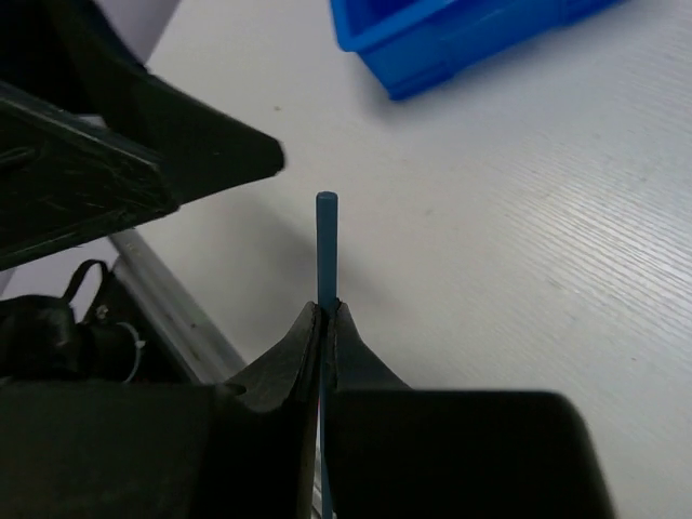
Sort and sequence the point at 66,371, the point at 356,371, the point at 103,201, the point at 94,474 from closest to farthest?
the point at 94,474
the point at 356,371
the point at 103,201
the point at 66,371

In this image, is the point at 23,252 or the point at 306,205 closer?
the point at 23,252

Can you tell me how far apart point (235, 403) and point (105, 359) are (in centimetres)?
42.8

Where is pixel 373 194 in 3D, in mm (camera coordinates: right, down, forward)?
(23, -60, 352)

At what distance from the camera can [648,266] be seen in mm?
252

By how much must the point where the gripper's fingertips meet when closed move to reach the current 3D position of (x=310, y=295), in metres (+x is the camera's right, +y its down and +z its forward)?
(-0.024, 0.009, 0.218)

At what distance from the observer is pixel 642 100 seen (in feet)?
0.876

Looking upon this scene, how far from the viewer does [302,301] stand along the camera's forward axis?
0.371 meters

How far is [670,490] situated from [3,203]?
1.068 feet

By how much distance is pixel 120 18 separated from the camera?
1.741 ft

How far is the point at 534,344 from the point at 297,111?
29.3 centimetres

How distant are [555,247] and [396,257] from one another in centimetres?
11.3

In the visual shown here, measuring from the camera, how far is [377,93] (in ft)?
1.199

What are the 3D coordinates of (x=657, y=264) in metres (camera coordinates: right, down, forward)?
(0.186, -0.001, 0.250)

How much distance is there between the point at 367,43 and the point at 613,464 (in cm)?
30.1

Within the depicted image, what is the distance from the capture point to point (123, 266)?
0.504m

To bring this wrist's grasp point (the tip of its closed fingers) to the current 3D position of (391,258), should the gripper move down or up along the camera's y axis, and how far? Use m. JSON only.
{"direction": "up", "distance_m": 0.022}

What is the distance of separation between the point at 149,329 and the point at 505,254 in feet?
1.205

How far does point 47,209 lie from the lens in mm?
108

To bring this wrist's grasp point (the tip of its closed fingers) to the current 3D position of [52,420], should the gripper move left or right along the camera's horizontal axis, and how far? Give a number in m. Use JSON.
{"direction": "left", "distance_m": 0.016}

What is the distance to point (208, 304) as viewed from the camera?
0.427 meters

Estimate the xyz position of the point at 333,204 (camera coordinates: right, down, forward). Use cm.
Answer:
(-0.4, -1.9, 13.1)

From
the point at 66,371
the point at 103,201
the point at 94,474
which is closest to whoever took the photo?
the point at 94,474

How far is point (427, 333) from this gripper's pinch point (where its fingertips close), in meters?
0.178

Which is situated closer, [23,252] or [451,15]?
[23,252]

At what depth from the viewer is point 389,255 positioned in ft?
1.103

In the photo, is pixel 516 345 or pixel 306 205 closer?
pixel 516 345
